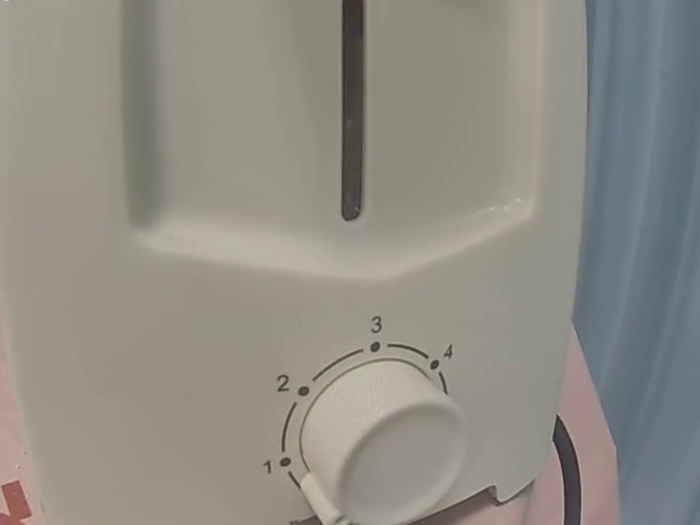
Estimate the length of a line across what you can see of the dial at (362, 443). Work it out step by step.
Physical span: about 3.0 cm
Edges: (299, 443), (466, 443)
Span in the image = 466 - 299 = 167 px
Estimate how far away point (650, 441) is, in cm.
80.8
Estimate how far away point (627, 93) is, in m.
0.660
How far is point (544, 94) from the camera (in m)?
0.096
